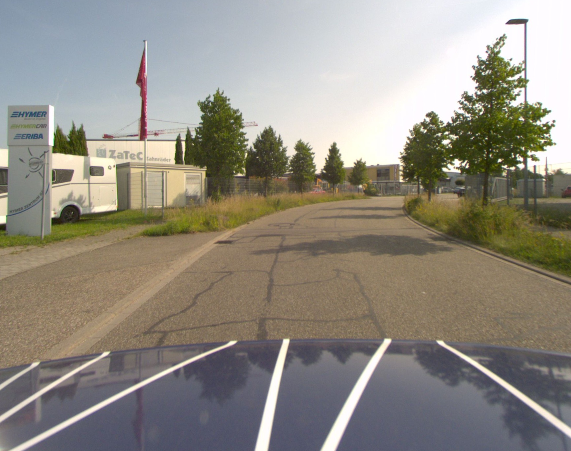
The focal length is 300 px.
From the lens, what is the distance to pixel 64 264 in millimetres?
6480

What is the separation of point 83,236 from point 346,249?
8.03 meters

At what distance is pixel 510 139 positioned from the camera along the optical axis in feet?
24.4

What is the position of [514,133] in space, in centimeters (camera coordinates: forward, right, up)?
(724, 573, 232)

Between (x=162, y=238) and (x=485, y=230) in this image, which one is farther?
(x=162, y=238)

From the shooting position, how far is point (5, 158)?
9473 mm

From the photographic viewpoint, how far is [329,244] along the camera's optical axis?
8.86 meters

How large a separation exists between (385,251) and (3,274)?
8151mm

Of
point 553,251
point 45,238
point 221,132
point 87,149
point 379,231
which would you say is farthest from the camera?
point 87,149

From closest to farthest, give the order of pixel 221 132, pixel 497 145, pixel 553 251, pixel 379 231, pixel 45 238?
1. pixel 553 251
2. pixel 497 145
3. pixel 45 238
4. pixel 379 231
5. pixel 221 132

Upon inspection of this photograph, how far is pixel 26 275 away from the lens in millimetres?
5752

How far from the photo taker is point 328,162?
33.6 metres

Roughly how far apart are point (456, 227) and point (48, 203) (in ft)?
40.2

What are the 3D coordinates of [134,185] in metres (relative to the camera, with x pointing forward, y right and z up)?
(16.79, -8.49, 2.31)

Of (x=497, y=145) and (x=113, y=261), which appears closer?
(x=113, y=261)

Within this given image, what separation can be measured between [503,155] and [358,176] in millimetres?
31956

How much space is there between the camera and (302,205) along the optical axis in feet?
79.9

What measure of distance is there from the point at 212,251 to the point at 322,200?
22.0 meters

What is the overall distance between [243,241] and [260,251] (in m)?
1.51

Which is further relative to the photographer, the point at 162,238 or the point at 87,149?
the point at 87,149

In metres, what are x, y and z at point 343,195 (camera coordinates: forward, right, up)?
(36.54, 7.19, 3.84)

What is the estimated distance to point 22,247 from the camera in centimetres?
795

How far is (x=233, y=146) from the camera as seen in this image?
1216 centimetres
